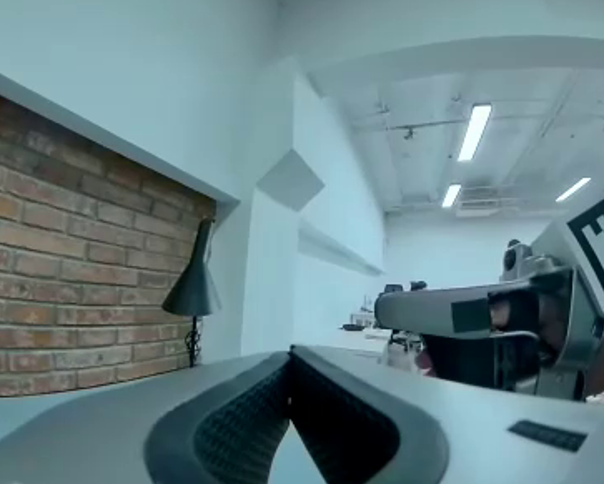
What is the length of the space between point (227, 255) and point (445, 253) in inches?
213.38

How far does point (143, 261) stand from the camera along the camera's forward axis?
0.693m

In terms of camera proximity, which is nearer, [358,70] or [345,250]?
[358,70]

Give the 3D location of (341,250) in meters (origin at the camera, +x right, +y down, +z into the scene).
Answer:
(0.397, 0.084, 2.476)

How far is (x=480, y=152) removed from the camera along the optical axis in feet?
11.371

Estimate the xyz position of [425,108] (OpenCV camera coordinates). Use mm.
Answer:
(1460, -1543, 2558)

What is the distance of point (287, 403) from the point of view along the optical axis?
9.7cm

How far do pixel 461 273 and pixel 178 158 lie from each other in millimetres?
5796

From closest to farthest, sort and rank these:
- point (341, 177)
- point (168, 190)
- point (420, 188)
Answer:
1. point (168, 190)
2. point (341, 177)
3. point (420, 188)

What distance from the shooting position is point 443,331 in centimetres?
14.7

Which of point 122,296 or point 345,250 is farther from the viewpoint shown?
point 345,250

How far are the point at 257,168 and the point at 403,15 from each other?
106.6 cm

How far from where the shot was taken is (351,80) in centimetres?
113.2

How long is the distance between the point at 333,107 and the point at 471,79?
1532 mm

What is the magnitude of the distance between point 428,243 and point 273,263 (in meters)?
5.147

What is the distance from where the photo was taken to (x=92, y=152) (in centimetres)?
52.6

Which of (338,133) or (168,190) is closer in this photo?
(168,190)

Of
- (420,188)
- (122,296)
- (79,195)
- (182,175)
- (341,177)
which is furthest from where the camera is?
(420,188)

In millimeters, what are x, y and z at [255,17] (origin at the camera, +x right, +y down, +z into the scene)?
(-233, -1164, 1005)

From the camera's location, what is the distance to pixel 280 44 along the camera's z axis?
1.173m

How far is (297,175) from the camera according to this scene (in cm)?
104.4

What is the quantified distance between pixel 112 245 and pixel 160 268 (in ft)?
0.607

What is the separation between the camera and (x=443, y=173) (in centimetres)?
420.4
